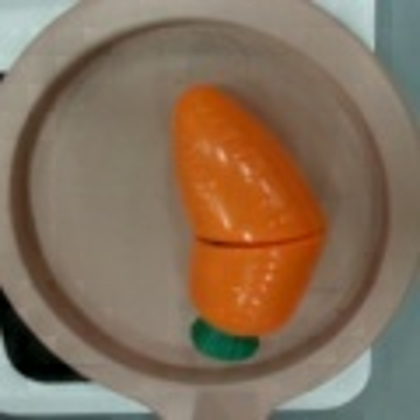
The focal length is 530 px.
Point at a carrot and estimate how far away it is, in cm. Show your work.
Position in the image: (257, 225)
Edges: (241, 106), (264, 332)
Apparent size = √((264 − 241)² + (332 − 106)²) = 227 px
Actual size ≈ 6.0 cm
Depth = focal length × actual size ÷ apparent size = 530 × 6.0 ÷ 227 = 14.0 cm
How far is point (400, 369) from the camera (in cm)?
22.4
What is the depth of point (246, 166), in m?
0.132
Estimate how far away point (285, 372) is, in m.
0.170
